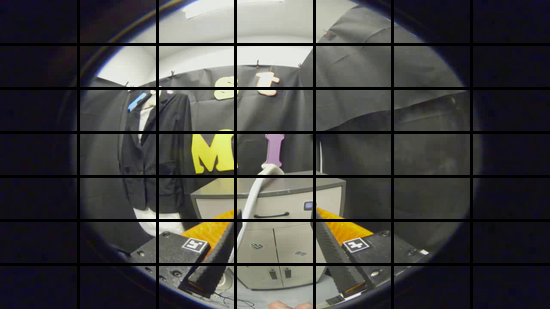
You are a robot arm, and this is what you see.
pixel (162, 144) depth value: 40.4 centimeters
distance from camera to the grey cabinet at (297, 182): 47.8 centimeters
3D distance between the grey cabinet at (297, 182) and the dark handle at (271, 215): 15.9 centimeters
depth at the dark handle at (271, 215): 39.5 centimeters
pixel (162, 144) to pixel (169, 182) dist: 17.5 centimeters
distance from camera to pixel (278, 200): 39.5 centimeters
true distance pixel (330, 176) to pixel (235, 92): 93.3 centimeters
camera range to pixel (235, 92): 92.1 centimeters
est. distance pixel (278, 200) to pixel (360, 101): 52.1 centimeters
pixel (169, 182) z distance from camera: 38.8 centimeters
